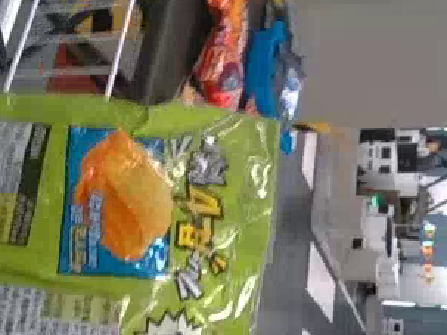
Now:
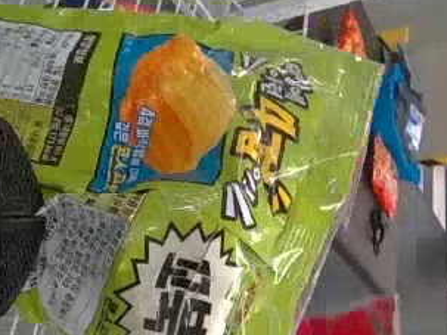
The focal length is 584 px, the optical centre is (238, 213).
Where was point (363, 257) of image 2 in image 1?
hidden
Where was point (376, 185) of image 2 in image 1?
hidden
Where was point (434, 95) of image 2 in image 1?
[314, 57]
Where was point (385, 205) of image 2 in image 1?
hidden
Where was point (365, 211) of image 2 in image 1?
hidden
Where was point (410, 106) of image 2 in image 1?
[289, 70]
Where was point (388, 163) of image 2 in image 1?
hidden
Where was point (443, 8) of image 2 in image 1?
out of view
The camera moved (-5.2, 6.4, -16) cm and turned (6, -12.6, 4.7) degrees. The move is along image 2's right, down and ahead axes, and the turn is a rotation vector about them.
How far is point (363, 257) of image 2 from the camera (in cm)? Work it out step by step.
In image 1: hidden, so can't triangulate
Estimated depth ~ 147.7 cm
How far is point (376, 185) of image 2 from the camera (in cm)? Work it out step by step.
In image 1: hidden, so can't triangulate
Estimated depth ~ 154.5 cm
